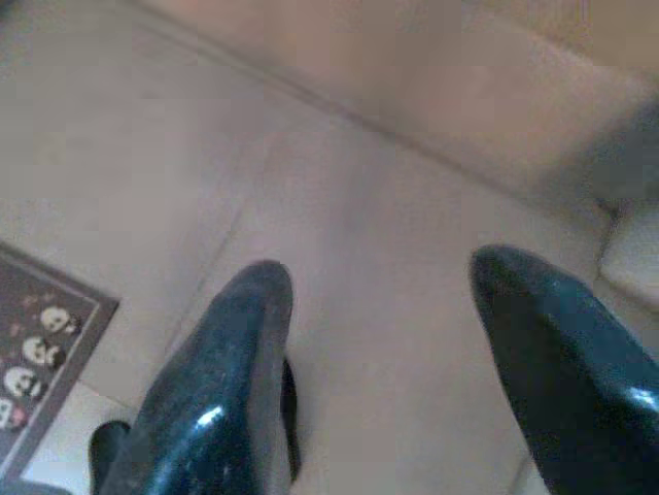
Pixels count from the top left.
(1) depth of the surface at <428, 241>
Solution: 64.3 cm
(2) Estimate how far from the lens the surface at <305, 248> is.
Solution: 64.4 cm
(3) Guess how far the surface at <250, 235> is from the lens.
Solution: 64.8 cm
